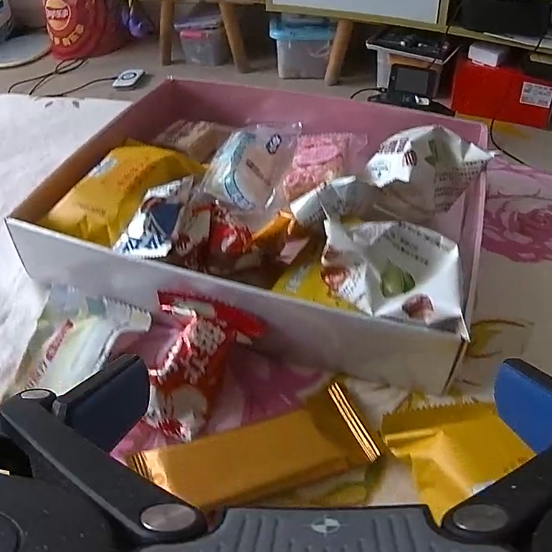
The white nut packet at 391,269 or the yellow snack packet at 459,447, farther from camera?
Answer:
the white nut packet
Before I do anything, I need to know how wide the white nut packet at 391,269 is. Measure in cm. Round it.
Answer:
~4 cm
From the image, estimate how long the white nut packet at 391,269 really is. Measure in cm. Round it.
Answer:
~6 cm
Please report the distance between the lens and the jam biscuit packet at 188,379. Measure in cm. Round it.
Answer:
~22 cm
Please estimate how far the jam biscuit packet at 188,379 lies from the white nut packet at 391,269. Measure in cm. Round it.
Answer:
~10 cm
